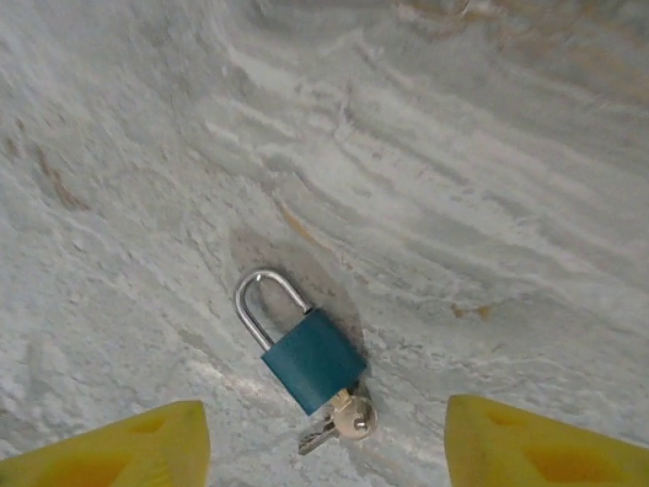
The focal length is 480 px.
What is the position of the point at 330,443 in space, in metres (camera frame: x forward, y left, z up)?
(0.161, -0.002, -0.067)

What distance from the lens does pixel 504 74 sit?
14.1cm

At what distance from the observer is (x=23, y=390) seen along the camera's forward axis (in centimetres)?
19.2

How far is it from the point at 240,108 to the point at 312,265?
5.8 centimetres

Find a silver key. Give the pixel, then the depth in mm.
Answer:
(352, 416), 156 mm

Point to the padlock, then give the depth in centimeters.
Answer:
[314, 362], 14.8 centimeters

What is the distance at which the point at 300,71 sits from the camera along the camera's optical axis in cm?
15.6

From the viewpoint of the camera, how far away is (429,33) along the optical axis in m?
0.14

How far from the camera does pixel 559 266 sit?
0.14 meters

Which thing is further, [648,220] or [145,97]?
[145,97]

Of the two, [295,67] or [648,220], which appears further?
[295,67]

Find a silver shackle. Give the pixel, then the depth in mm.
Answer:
(256, 303), 164 mm

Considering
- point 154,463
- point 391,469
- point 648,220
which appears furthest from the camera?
point 391,469

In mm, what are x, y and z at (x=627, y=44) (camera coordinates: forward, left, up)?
(132, -84, 55)

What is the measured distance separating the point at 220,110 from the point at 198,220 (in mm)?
39

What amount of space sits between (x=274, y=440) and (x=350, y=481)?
0.03 metres

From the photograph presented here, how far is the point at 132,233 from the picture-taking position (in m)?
0.17

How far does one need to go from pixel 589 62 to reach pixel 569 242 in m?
0.05

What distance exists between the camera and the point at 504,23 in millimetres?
140

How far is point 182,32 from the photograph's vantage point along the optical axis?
0.544ft
